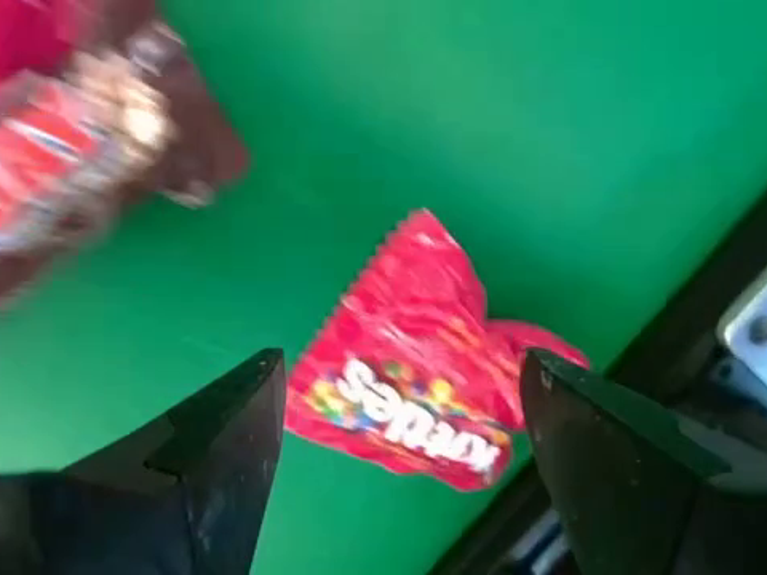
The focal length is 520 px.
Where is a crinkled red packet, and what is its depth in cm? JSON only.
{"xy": [408, 380], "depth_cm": 14.1}
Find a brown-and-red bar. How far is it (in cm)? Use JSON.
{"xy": [26, 160], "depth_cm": 9.8}
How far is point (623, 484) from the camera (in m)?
0.07
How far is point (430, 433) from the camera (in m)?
0.15
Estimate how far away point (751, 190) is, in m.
0.16
